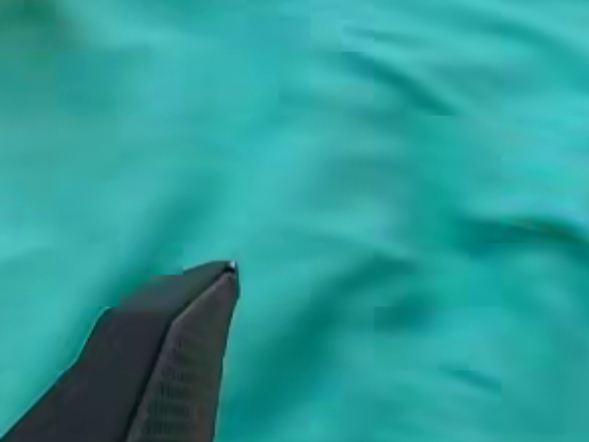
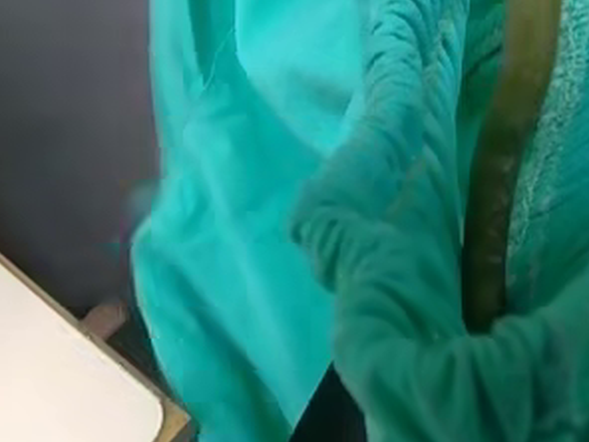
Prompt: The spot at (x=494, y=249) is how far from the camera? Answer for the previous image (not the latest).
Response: I'd say 230 mm.

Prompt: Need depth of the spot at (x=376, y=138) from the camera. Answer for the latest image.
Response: About 69 mm.

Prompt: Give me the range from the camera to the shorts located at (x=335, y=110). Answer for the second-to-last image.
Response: Estimated at 261 mm.

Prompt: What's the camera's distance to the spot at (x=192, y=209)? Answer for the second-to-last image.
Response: It's roughly 234 mm from the lens.

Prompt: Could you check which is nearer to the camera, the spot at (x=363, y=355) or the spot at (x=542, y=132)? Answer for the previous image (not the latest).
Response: The spot at (x=363, y=355) sits closer.

